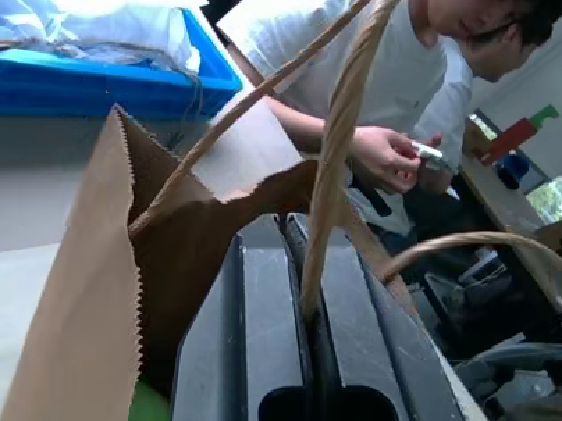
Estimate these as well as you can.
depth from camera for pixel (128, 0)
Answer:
Approximately 418 mm
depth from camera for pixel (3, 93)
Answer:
Approximately 335 mm
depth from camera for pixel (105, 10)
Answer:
Approximately 392 mm
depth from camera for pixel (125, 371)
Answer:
Approximately 93 mm
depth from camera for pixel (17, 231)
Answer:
Approximately 309 mm
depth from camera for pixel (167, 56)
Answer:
Approximately 475 mm
